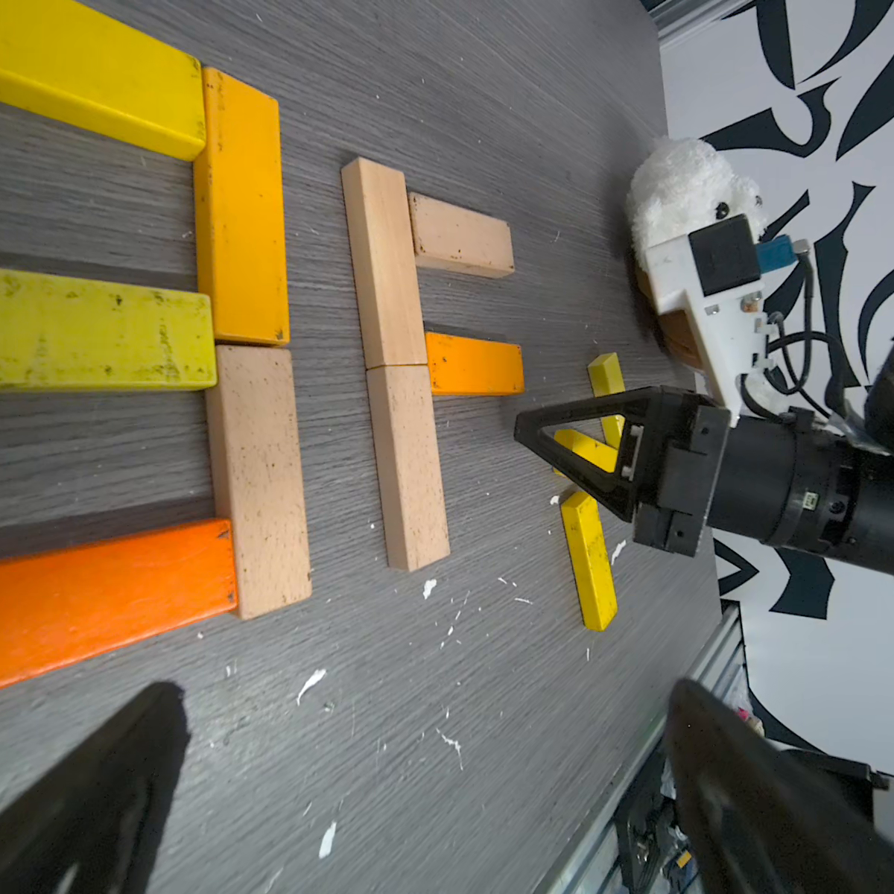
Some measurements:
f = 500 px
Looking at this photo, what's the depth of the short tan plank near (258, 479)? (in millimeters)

178 mm.

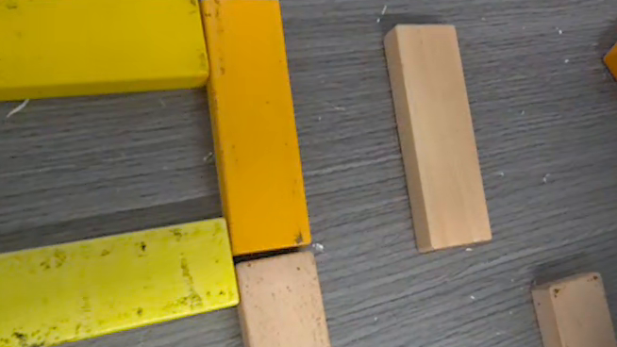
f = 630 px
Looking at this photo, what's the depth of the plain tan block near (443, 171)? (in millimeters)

264 mm.

